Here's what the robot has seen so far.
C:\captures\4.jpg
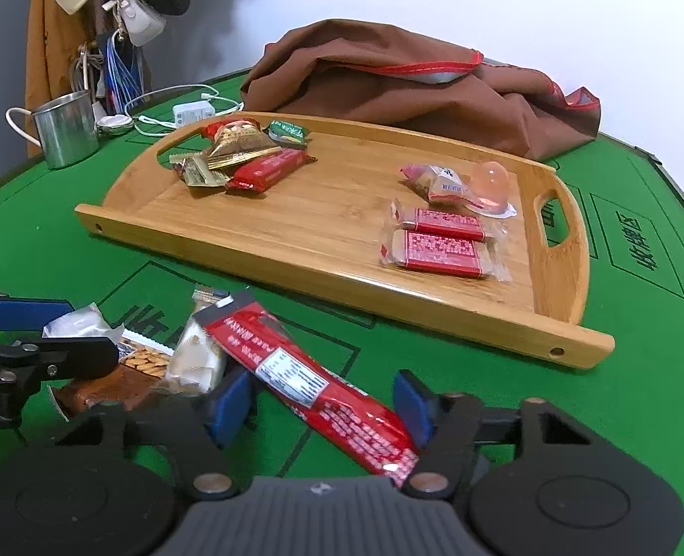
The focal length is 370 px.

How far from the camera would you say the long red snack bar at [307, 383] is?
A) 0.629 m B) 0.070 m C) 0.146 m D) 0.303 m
C)
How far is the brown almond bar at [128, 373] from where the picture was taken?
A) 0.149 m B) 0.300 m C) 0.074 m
A)
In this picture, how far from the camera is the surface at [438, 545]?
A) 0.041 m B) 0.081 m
A)
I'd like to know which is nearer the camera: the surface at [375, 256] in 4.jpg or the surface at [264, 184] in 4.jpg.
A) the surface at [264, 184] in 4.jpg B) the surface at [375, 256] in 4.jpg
B)
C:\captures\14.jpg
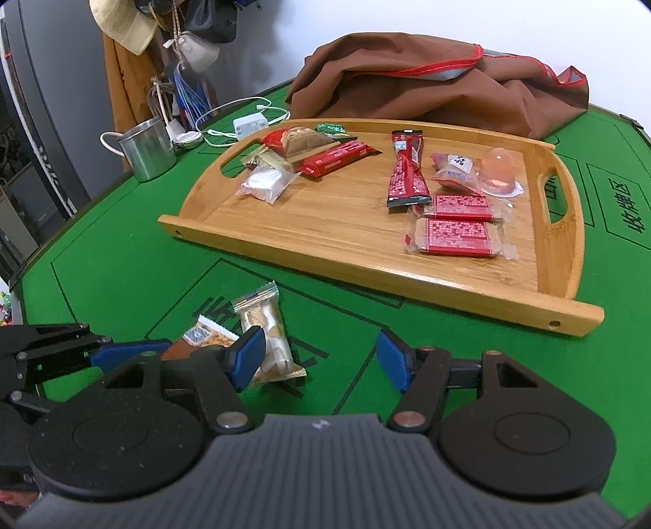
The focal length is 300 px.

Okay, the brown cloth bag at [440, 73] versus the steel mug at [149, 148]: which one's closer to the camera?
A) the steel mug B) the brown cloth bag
B)
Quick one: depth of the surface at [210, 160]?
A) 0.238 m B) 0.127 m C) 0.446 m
C)
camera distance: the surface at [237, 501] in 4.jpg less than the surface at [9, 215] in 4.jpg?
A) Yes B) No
A)
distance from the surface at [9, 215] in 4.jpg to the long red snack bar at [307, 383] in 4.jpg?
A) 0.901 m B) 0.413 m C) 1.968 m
B)
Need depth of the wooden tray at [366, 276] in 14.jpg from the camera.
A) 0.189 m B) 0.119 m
A)
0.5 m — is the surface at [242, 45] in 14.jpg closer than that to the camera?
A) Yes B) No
B)
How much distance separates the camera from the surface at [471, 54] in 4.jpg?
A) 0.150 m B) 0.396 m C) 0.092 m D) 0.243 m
B)
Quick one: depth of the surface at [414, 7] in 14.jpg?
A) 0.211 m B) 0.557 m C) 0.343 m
B)
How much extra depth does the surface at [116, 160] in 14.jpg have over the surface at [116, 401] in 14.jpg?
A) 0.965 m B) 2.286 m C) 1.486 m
A)
